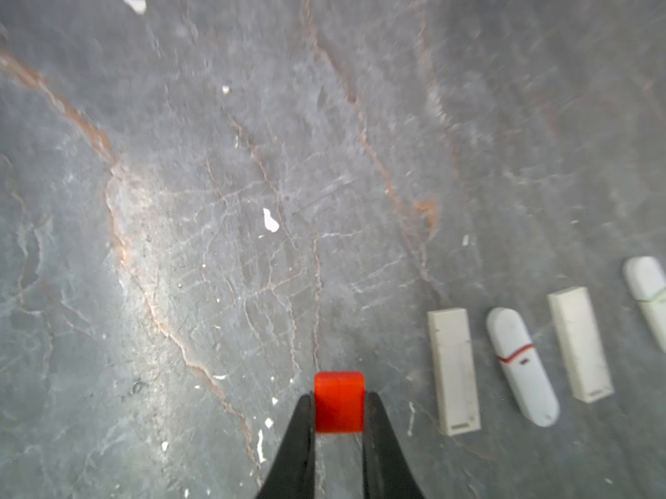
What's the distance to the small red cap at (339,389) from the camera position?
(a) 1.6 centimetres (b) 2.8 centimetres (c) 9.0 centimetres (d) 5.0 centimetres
c
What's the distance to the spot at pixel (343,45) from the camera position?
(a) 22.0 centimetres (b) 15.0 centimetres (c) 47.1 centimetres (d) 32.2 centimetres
b
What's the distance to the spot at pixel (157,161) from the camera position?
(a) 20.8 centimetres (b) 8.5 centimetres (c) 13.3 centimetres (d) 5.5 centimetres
c
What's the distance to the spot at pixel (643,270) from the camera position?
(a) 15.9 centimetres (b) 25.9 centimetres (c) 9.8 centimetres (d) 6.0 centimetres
a
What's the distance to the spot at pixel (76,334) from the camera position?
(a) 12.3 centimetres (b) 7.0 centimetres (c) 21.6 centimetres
a
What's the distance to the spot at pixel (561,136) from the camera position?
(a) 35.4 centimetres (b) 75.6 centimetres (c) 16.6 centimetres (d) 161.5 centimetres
c
